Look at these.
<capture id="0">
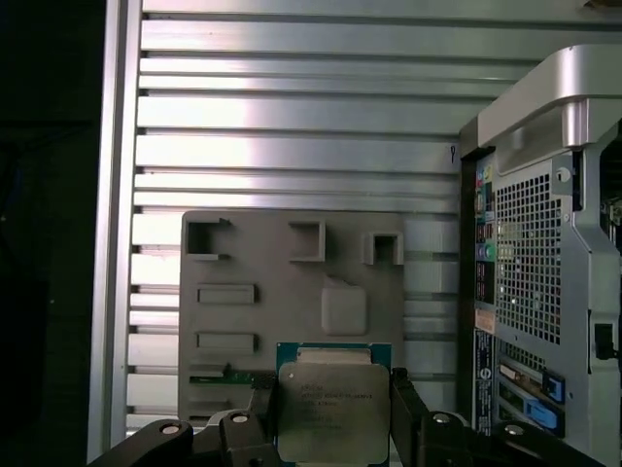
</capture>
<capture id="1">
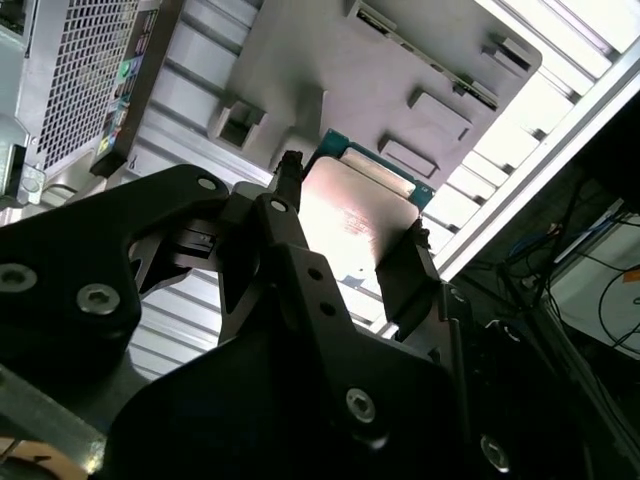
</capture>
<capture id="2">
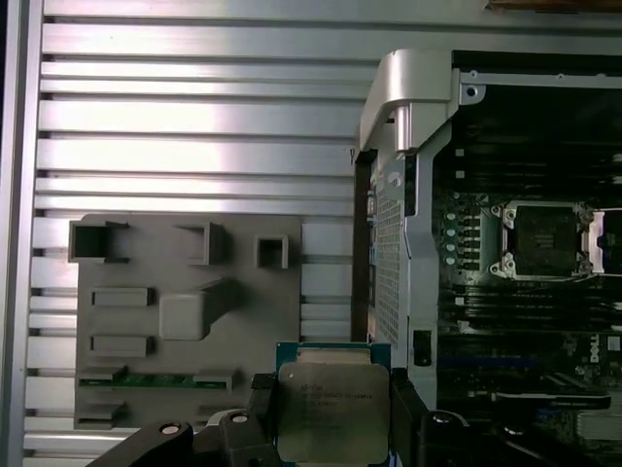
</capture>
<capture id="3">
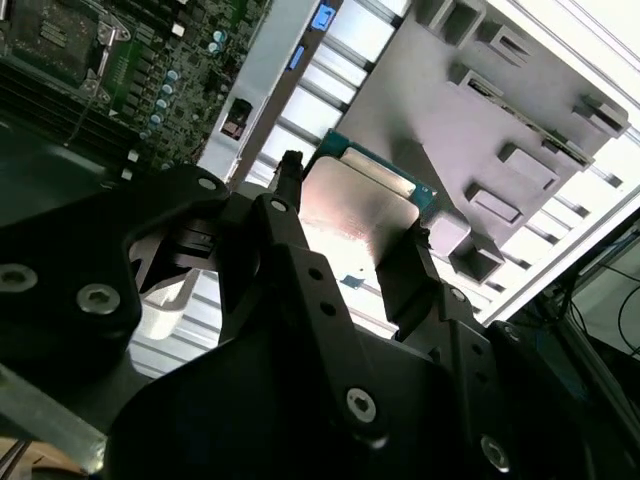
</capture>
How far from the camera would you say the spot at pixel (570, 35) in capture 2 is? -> roughly 15.4 inches
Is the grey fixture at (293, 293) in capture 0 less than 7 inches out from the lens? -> no
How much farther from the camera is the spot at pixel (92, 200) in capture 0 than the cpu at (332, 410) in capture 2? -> 43.2 inches
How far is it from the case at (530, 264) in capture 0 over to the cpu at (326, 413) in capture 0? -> roughly 8.0 inches
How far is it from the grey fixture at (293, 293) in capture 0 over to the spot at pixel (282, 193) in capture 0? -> roughly 3.9 inches
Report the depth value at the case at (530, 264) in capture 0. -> roughly 10.8 inches
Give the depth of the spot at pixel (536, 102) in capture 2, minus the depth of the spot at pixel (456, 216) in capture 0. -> -5.4 inches
